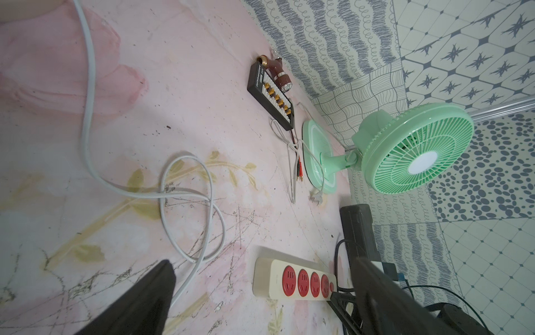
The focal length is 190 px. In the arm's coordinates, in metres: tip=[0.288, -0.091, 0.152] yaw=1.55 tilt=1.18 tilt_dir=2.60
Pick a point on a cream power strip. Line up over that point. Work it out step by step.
Cream power strip: at (283, 279)
Going straight down, the gripper lands at: (150, 267)
Offset right in the picture ≈ 0.177 m
Offset up in the picture ≈ -0.016 m
Picture right, in the arm's axes = (cos(yaw), sin(yaw)) = (cos(1.55), sin(1.55)) = (0.021, 1.000)
Picture up, in the arm's axes = (-sin(yaw), cos(yaw)) = (-1.000, 0.021)
Move = offset right × picture right + offset up × picture up = 0.177 × (0.021, 1.000) + (-0.016) × (-1.000, 0.021) = (0.020, 0.177) m
Goal = tip + move = (0.288, -0.091) + (0.020, 0.177) = (0.308, 0.086) m
Distance to move = √(0.020² + 0.177²) = 0.178 m
Lined up already (within 0.02 m)? 0.178 ≥ 0.02, so no
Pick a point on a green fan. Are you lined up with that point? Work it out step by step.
Green fan: at (409, 145)
Going straight down, the gripper lands at: (150, 267)
Offset right in the picture ≈ 0.348 m
Offset up in the picture ≈ 0.198 m
Picture right, in the arm's axes = (cos(yaw), sin(yaw)) = (cos(1.55), sin(1.55)) = (0.021, 1.000)
Picture up, in the arm's axes = (-sin(yaw), cos(yaw)) = (-1.000, 0.021)
Move = offset right × picture right + offset up × picture up = 0.348 × (0.021, 1.000) + 0.198 × (-1.000, 0.021) = (-0.191, 0.352) m
Goal = tip + move = (0.288, -0.091) + (-0.191, 0.352) = (0.097, 0.261) m
Distance to move = √((-0.191)² + 0.352²) = 0.400 m
Lined up (within 0.02 m)? 0.400 ≥ 0.02, so no
